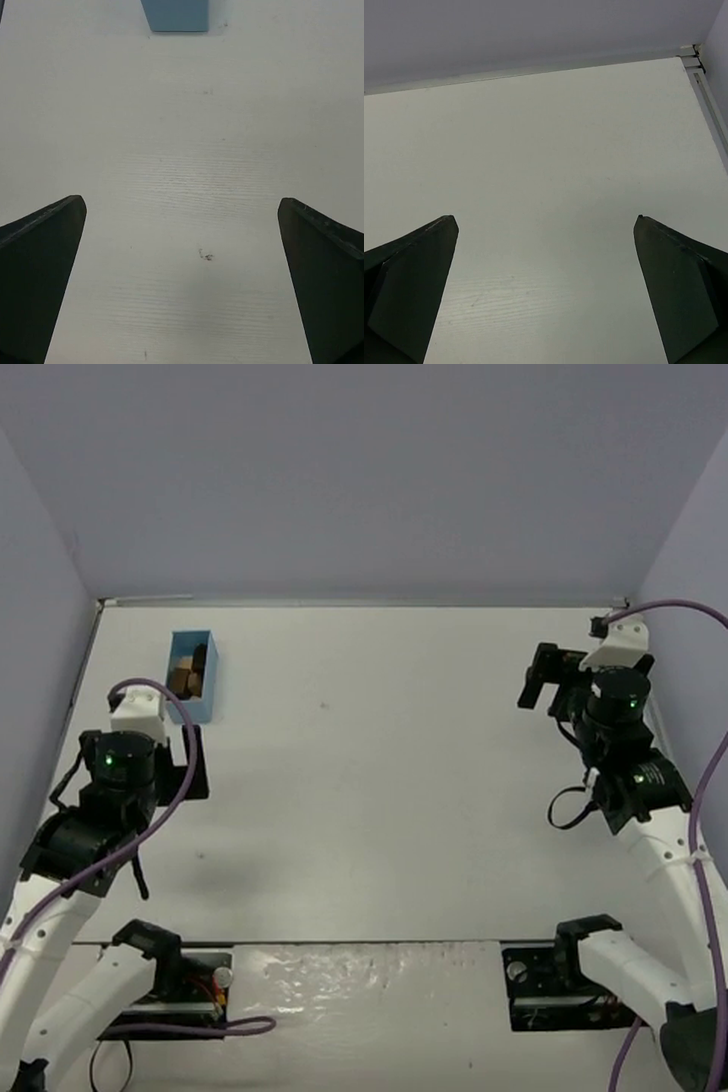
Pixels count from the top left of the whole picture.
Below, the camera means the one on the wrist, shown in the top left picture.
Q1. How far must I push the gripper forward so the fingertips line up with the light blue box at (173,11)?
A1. ~28 centimetres

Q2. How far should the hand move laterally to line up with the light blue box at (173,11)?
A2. left: 2 centimetres

